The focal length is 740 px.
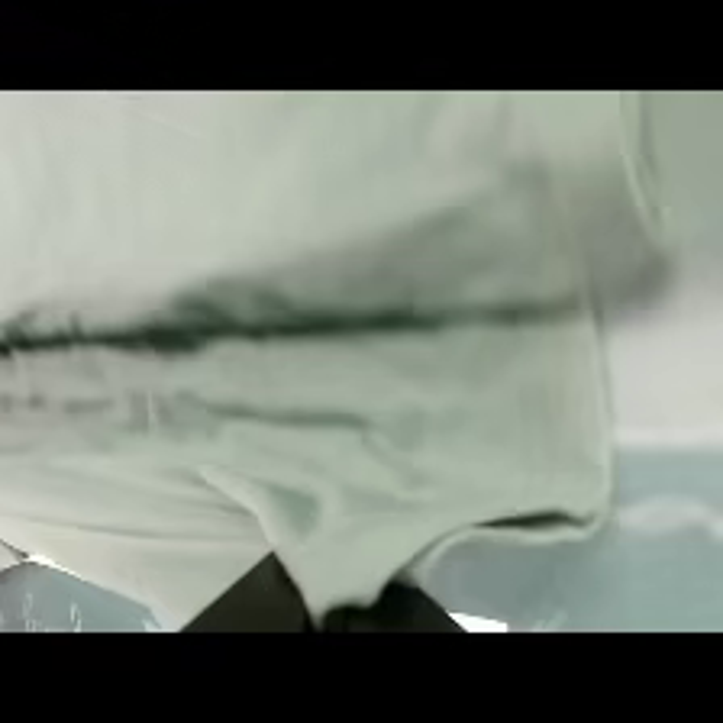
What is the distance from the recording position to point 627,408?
0.21 metres

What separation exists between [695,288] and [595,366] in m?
0.04

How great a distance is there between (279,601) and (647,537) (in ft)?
0.41

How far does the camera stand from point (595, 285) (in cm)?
20.1

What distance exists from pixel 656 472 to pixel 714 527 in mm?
20

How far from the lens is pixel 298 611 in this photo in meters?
0.15

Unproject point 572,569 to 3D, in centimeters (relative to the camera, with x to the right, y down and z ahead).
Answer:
(8.0, 5.2, 23.0)

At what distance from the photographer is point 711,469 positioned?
7.73 inches

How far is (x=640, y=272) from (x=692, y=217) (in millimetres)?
19

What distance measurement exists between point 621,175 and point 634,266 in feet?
0.08

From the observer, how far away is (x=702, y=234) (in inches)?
6.99

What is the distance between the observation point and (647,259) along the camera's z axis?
7.46 inches

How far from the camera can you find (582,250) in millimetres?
199

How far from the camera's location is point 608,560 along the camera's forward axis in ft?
0.73

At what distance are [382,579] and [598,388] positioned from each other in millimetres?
96

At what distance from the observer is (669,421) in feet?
0.66

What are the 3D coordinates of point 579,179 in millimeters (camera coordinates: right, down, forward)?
(69, -58, 192)

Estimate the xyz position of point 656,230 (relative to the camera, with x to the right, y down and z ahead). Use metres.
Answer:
(0.085, -0.043, 0.185)
